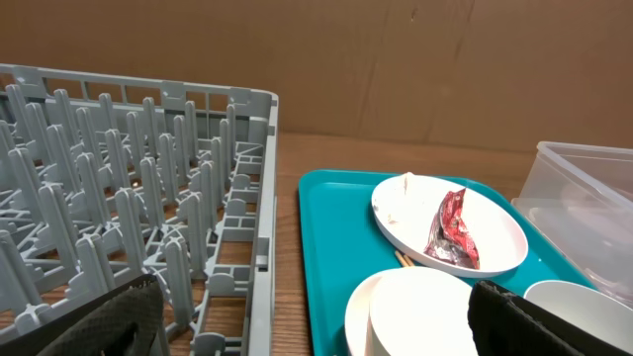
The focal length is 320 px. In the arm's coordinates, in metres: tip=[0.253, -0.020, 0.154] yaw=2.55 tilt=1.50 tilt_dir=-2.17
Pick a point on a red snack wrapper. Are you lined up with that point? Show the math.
Red snack wrapper: pixel (451, 247)
Where the gripper would land if lowered vertically: below the picture
Gap right in the picture ≈ 0.168 m
Gap up in the picture ≈ 0.201 m
Picture right, in the arm's axes = (cos(yaw), sin(yaw)) = (cos(2.55), sin(2.55)) = (-0.830, 0.558)
Picture up, in the arm's axes = (-sin(yaw), cos(yaw)) = (-0.558, -0.830)
Move = gap right * picture right + gap up * picture up = 0.168 * (-0.830, 0.558) + 0.201 * (-0.558, -0.830) = (-0.252, -0.073) m
Target = tip + move = (0.253, -0.020) + (-0.252, -0.073) = (0.001, -0.093) m
Distance to move = sqrt((-0.252)^2 + (-0.073)^2) = 0.262 m
Lined up (within 0.02 m)? 0.262 >= 0.02, so no
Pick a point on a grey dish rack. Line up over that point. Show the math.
Grey dish rack: pixel (89, 193)
Where the gripper would land if lowered vertically: below the picture
Gap right in the picture ≈ -0.199 m
Gap up in the picture ≈ 0.185 m
Picture right, in the arm's axes = (cos(yaw), sin(yaw)) = (cos(2.55), sin(2.55)) = (-0.830, 0.558)
Picture up, in the arm's axes = (-sin(yaw), cos(yaw)) = (-0.558, -0.830)
Move = gap right * picture right + gap up * picture up = -0.199 * (-0.830, 0.558) + 0.185 * (-0.558, -0.830) = (0.062, -0.265) m
Target = tip + move = (0.253, -0.020) + (0.062, -0.265) = (0.315, -0.285) m
Distance to move = sqrt(0.062^2 + (-0.265)^2) = 0.272 m
Already lined up (within 0.02 m)? 0.272 >= 0.02, so no
